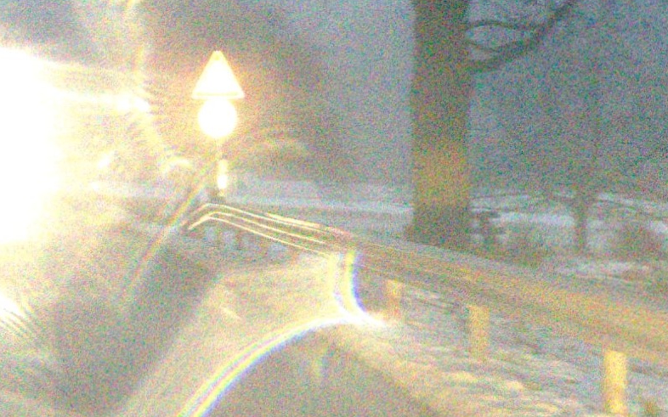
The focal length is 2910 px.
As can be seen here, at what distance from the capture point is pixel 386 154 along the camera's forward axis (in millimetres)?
45772

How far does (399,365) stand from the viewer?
18.4m

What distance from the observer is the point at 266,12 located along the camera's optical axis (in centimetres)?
4568

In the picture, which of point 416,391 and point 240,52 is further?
point 240,52

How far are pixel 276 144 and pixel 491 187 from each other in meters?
16.7

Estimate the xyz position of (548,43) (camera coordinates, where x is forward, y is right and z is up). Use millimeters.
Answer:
(27723, 2039, 1558)

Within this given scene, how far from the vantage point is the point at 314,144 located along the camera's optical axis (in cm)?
4560

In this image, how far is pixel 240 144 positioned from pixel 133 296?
291 centimetres

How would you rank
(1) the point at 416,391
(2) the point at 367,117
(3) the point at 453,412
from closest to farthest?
(3) the point at 453,412, (1) the point at 416,391, (2) the point at 367,117

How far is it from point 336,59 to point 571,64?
716 inches

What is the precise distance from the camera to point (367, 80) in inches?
1799

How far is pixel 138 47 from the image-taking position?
4570cm

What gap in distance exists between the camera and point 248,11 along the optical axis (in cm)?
4573

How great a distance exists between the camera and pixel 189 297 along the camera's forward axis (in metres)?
45.9

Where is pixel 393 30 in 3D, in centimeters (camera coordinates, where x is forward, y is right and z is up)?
(4583, 94, 277)

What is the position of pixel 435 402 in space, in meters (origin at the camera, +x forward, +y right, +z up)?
(16.21, 0.56, -1.07)

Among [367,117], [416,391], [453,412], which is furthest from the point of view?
[367,117]

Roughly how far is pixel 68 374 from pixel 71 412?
230 centimetres

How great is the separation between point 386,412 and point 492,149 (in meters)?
13.7

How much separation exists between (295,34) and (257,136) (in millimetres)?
1699

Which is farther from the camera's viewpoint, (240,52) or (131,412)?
(240,52)

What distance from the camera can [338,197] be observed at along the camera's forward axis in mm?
45739

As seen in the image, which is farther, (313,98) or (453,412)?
(313,98)
